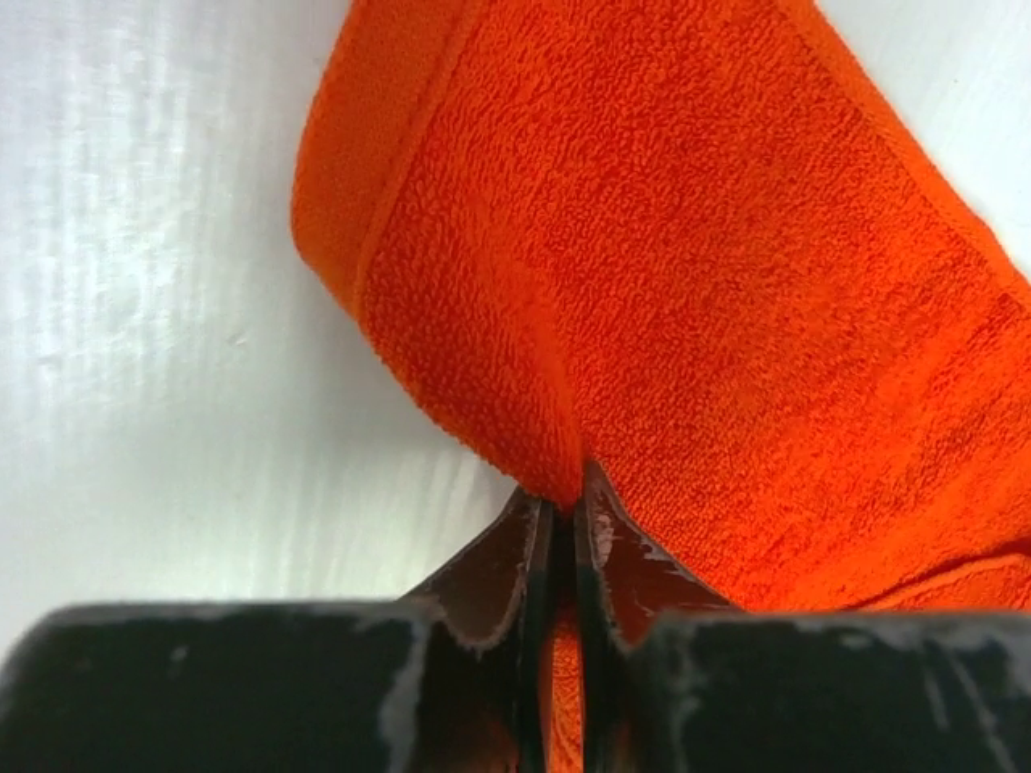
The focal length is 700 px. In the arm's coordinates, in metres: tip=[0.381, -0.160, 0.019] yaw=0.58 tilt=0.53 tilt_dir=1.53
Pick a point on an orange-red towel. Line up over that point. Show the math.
Orange-red towel: at (661, 264)
Where the gripper would land: (556, 460)
Offset right in the picture ≈ 0.024 m
Offset up in the picture ≈ 0.042 m
Picture right, in the arm's axes = (cos(yaw), sin(yaw)) = (cos(0.58), sin(0.58)) = (0.836, 0.548)
Picture up, in the arm's axes = (-sin(yaw), cos(yaw)) = (-0.548, 0.836)
Move = offset right · picture right + offset up · picture up = 0.024 · (0.836, 0.548) + 0.042 · (-0.548, 0.836) = (-0.003, 0.048) m
Goal = tip + move = (0.381, -0.160) + (-0.003, 0.048) = (0.378, -0.112) m
Length of the move = √((-0.003)² + 0.048²) = 0.048 m
Lined up already (within 0.02 m)? 0.048 ≥ 0.02, so no
